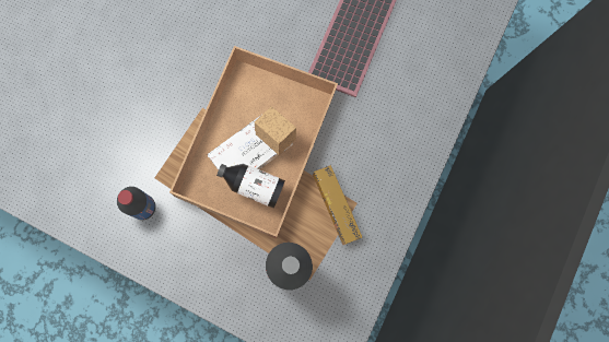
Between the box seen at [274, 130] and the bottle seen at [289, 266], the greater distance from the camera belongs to the box.
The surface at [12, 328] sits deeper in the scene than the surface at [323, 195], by 0.54 meters.
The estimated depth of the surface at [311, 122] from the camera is 1.31 meters.
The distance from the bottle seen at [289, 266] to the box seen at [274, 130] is 0.35 meters.
